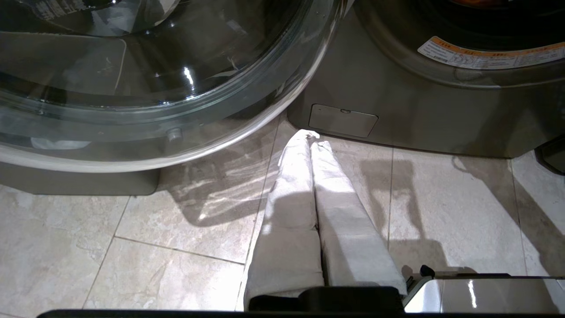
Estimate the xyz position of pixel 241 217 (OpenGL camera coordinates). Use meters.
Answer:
(-0.100, -0.135, -0.730)

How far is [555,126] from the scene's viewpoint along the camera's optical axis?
632 millimetres

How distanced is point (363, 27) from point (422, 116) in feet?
0.946

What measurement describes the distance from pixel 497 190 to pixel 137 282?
0.943 metres

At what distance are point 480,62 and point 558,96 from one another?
175mm

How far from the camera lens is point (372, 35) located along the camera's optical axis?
0.496m

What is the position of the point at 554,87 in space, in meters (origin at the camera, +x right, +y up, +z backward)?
(0.513, 0.144, -0.531)

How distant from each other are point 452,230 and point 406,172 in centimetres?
18.3

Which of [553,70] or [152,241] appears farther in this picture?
[152,241]

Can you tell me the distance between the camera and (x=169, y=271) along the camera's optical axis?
674 mm

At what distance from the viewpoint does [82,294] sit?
651mm

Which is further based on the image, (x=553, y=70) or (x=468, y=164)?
(x=468, y=164)

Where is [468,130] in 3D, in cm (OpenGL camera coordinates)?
(45.2, 8.2, -68.7)

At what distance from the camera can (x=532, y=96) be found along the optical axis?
1.834 feet

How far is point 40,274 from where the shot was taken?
0.667 m

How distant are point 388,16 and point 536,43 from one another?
265 mm

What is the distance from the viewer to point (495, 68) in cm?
53.2

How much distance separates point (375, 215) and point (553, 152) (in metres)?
0.506

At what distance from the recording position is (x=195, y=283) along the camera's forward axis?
66.4 centimetres

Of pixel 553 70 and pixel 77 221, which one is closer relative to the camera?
pixel 553 70

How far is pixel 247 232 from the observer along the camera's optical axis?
0.715m
